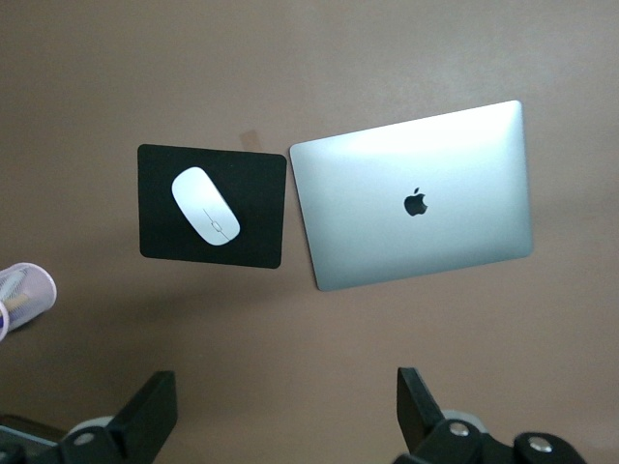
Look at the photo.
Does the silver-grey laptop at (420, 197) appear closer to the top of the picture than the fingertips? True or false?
True.

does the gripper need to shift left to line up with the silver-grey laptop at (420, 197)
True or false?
False.

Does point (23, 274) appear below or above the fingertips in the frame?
Point (23, 274) appears above the fingertips in the frame.

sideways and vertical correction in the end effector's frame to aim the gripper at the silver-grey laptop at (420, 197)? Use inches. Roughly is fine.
It's 6 inches right and 3 inches up in the gripper's frame.

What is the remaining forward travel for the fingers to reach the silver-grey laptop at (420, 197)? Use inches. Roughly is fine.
Close to 14 inches.

